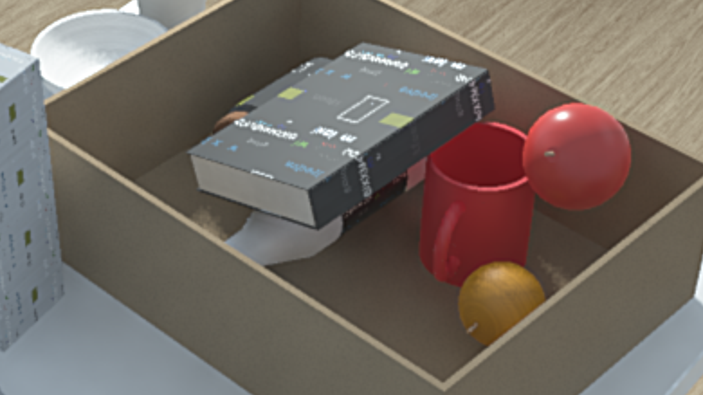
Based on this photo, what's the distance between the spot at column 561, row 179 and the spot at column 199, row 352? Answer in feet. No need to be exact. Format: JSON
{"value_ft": 1}
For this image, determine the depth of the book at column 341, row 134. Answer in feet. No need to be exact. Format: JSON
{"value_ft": 4}
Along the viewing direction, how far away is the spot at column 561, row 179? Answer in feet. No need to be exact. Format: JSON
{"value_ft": 4}
